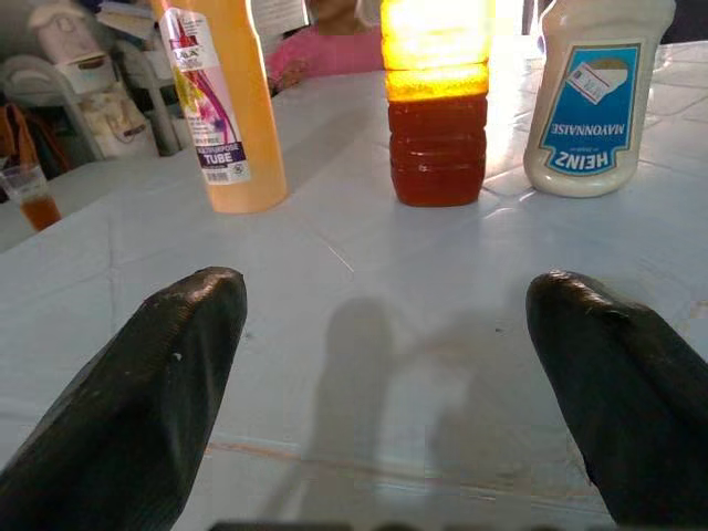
Does pixel 677,500 or the mayonnaise jar at pixel 597,95 sit farther from the camera?
Answer: Farther: the mayonnaise jar at pixel 597,95
Is pixel 529,236 or pixel 659,279 the nearer one?
Answer: The nearer one is pixel 659,279.
Depth reading at pixel 655,289 in cm?
Answer: The depth is 18.6 cm.
Which is further into the scene, pixel 250,228 or pixel 506,420?
Answer: Pixel 250,228, I'd say.
I'd like the distance from the camera to pixel 87,247. I need it in cm.
Answer: Close to 28.5 cm.
